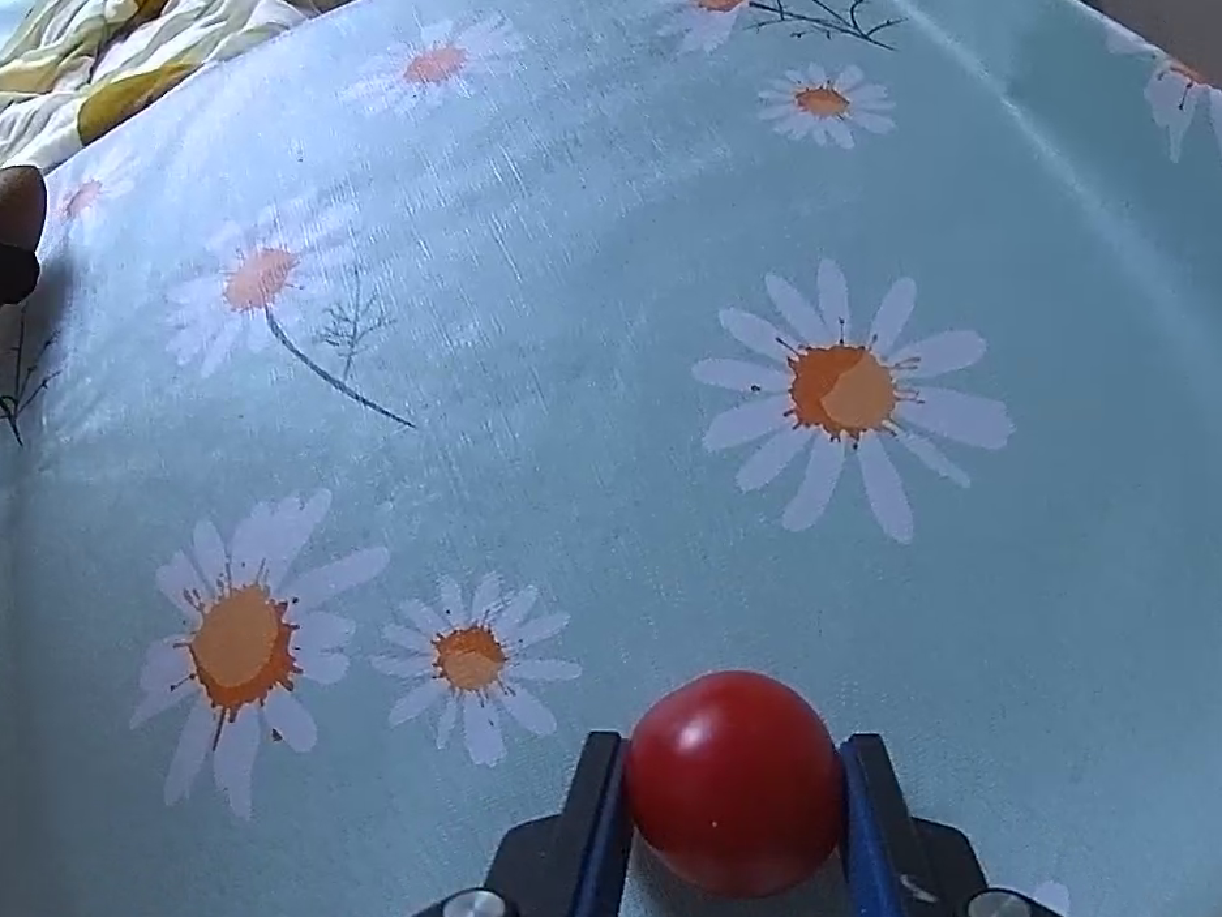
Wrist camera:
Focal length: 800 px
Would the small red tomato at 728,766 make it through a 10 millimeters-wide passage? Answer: No.
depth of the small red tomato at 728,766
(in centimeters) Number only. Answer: 10.4
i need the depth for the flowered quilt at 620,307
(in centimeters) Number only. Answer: 17.2
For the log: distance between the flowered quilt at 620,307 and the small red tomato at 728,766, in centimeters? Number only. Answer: 11.1
